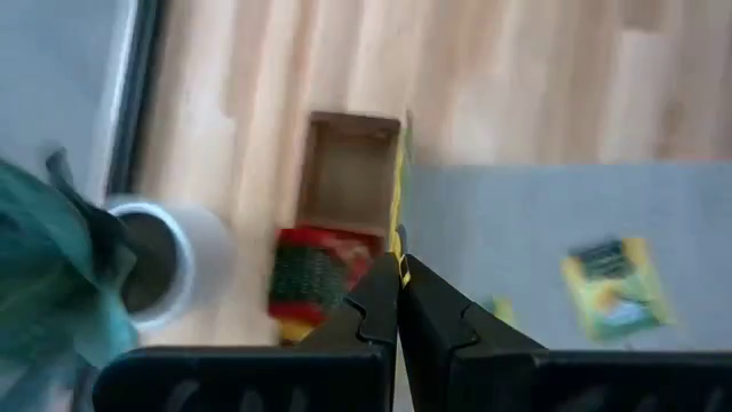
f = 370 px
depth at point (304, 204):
31 cm.
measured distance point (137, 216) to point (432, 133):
23 cm.
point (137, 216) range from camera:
26 cm.
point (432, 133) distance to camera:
31 cm.
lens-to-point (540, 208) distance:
31 cm.
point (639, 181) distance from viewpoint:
30 cm.
